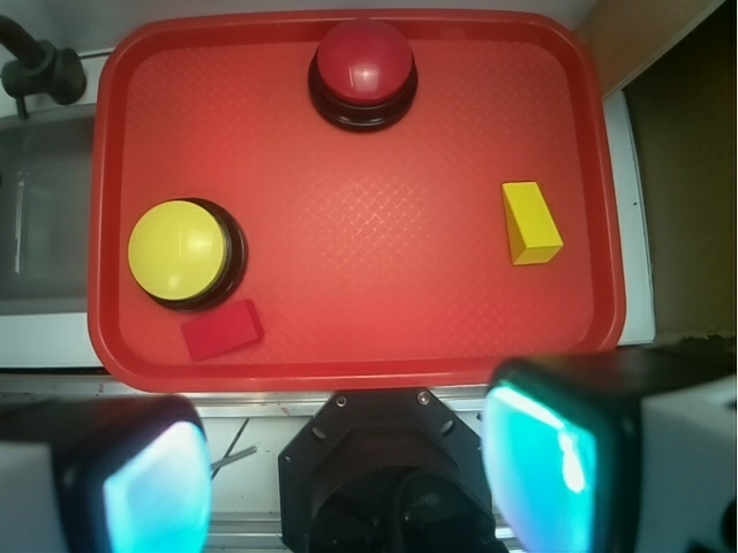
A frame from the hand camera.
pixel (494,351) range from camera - 307mm
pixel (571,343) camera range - 310mm
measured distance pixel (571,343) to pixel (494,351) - 67mm
